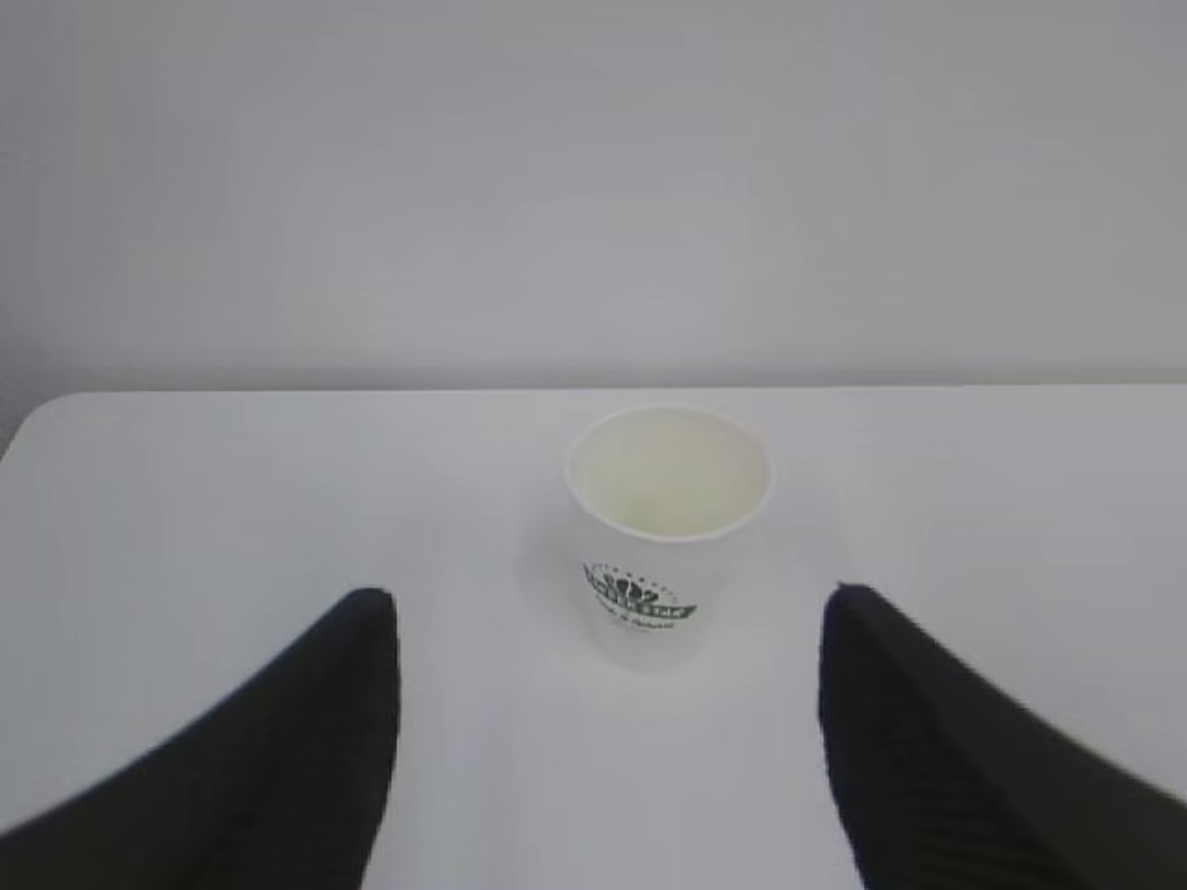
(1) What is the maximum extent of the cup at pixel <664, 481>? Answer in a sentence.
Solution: The actual length of the cup at pixel <664, 481> is close to 5.0 inches.
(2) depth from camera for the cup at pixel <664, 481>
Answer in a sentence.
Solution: Measured from the camera, the cup at pixel <664, 481> is 17.6 inches away.
